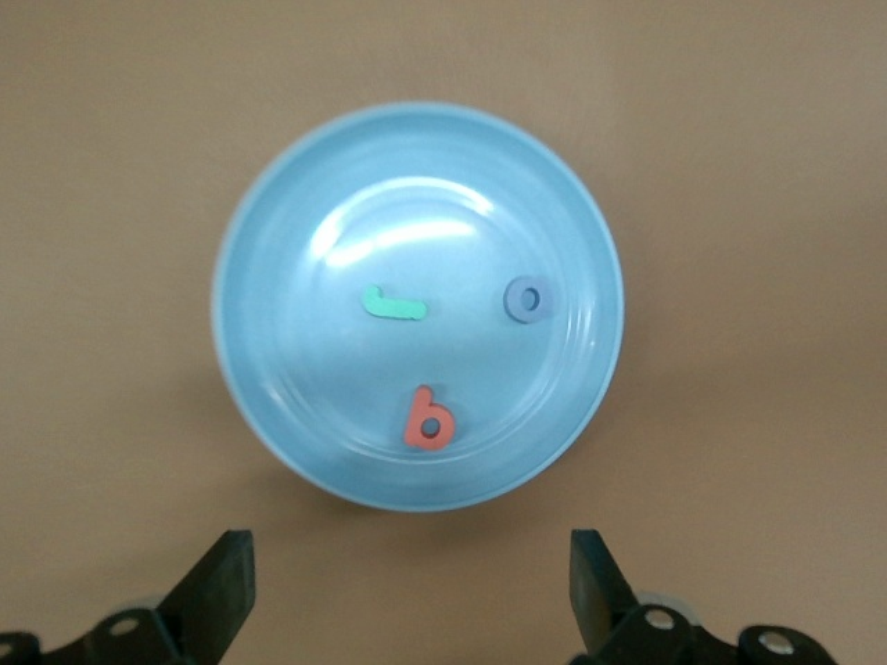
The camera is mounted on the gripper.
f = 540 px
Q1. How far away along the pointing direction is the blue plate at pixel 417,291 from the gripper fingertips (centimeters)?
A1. 11.9

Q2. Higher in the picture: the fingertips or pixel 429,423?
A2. Pixel 429,423.

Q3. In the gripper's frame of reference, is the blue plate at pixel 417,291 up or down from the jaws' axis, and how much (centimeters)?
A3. 7.6 up

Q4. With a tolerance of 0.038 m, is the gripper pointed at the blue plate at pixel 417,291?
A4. No.

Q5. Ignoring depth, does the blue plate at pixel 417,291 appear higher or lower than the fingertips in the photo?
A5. Higher.

